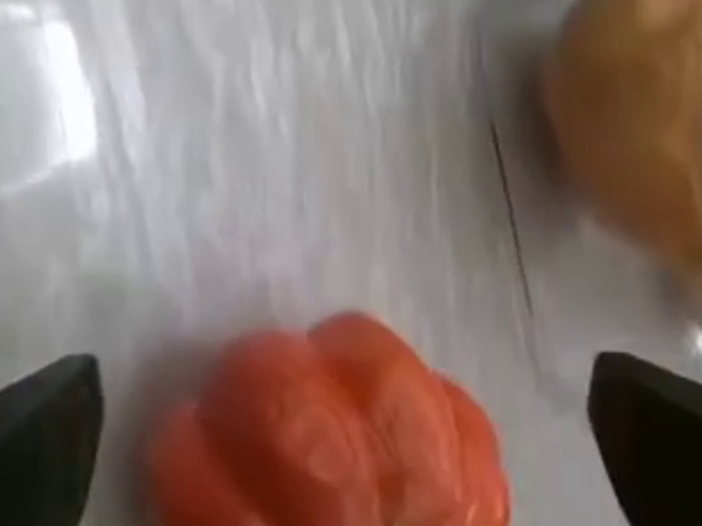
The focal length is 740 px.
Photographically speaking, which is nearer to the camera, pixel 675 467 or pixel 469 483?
pixel 675 467

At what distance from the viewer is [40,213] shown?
0.536ft

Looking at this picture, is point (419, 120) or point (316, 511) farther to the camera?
point (419, 120)

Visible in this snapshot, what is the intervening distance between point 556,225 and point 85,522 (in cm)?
17.4

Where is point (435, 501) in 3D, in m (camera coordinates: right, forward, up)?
(0.016, 0.150, -0.048)

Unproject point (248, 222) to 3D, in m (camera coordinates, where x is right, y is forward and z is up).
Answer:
(-0.028, 0.193, 0.010)

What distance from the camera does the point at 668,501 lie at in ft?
0.302

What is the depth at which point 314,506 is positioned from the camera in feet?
0.461

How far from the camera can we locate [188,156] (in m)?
0.183

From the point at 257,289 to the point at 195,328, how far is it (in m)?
0.020

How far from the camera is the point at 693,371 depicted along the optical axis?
30.1cm

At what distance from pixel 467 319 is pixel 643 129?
0.074 m

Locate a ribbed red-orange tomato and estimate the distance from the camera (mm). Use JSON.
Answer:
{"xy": [328, 499], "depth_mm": 141}

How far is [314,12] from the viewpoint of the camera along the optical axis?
203 millimetres

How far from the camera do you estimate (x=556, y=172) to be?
0.255 m

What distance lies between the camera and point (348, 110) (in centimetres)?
21.0

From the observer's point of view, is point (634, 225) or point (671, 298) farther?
point (671, 298)

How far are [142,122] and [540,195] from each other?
5.36 inches
